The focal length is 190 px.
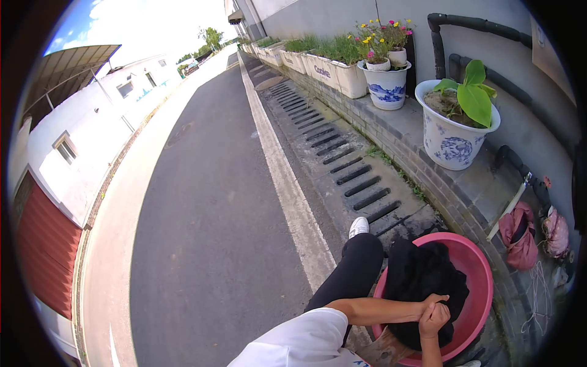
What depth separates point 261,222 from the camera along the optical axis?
3.488 feet

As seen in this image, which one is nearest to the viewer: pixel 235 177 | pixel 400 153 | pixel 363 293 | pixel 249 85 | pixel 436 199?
pixel 363 293

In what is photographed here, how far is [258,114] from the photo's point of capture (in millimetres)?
1937

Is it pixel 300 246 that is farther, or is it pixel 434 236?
pixel 300 246

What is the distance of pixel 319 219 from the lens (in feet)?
3.200

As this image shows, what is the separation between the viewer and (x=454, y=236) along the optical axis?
1.839ft

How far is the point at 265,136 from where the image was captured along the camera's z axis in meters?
1.623

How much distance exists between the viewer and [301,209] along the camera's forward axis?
3.407ft

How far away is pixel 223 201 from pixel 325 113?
1.122m

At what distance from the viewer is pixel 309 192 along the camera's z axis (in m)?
1.102

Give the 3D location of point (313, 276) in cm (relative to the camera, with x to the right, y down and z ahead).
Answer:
(6.2, 41.7, 80.0)

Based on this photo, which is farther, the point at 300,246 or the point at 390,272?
the point at 300,246

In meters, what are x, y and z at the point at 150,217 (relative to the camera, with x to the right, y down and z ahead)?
(-1.581, 0.326, 1.490)

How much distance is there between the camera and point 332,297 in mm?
425

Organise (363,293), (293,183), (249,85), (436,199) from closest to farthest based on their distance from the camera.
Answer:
(363,293) → (436,199) → (293,183) → (249,85)

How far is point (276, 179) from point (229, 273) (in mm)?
669

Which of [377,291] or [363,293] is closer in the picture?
[363,293]

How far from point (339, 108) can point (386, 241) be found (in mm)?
1083

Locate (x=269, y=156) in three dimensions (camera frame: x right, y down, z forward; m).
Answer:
(-0.234, -0.234, 1.425)

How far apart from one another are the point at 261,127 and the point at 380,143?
1.143m

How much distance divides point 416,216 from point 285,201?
74.5 cm

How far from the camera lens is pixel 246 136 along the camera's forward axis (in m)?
1.752

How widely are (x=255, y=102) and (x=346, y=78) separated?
1.517 m
